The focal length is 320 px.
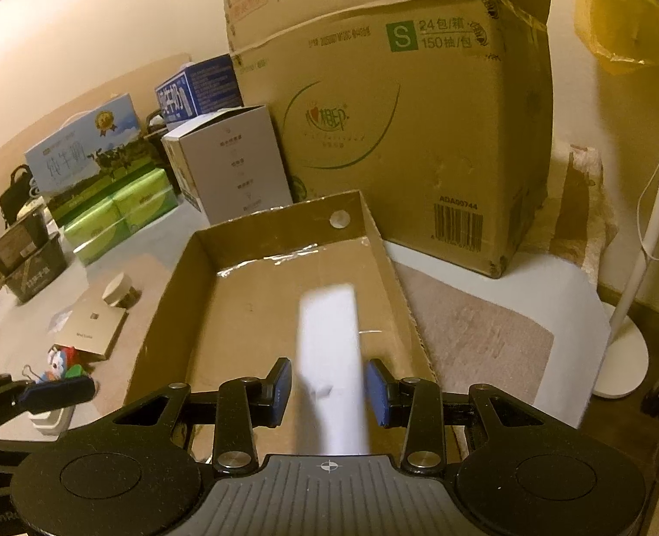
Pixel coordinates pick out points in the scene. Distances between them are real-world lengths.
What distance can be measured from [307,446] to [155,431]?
171 millimetres

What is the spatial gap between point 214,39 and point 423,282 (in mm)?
1712

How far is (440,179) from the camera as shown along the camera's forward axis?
28.8cm

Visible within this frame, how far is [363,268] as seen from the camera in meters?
0.35

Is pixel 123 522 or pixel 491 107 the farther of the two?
pixel 491 107

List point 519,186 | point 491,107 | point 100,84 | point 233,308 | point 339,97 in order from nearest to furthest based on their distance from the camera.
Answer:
point 491,107
point 519,186
point 339,97
point 233,308
point 100,84

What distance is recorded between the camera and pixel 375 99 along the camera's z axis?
0.28m

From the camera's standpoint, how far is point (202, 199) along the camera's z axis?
1.299 feet

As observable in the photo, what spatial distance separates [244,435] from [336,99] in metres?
0.34

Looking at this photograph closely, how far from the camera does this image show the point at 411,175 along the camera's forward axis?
0.31m

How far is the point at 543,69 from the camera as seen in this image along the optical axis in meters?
0.27

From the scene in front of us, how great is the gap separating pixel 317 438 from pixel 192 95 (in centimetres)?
51.2

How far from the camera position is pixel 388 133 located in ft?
0.98

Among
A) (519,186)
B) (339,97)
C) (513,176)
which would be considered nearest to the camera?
(513,176)

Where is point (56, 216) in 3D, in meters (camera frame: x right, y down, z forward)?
(-0.591, -0.124, 0.511)

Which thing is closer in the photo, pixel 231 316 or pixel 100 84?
pixel 231 316

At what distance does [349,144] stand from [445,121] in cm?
12.4

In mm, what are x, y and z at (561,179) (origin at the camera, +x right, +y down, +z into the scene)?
(408, -163, 449)

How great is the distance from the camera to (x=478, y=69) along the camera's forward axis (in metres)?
0.20

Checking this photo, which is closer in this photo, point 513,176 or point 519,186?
point 513,176

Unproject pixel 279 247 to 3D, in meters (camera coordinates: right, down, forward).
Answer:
(-0.063, -0.026, 0.400)

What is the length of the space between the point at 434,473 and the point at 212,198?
416 mm

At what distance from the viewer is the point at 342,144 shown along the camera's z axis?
35.4 cm
